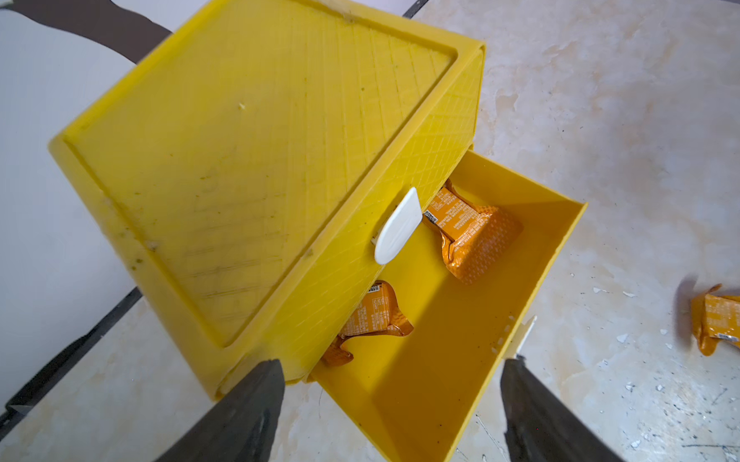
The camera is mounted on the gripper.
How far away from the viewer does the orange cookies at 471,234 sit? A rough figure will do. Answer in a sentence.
The depth is 9 inches.
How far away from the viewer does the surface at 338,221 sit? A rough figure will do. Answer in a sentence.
The depth is 5 inches.
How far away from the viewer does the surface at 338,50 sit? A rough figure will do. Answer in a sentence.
The depth is 6 inches.
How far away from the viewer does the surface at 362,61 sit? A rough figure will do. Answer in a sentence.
The depth is 6 inches.
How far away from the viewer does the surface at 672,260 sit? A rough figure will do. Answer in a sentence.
The depth is 11 inches.
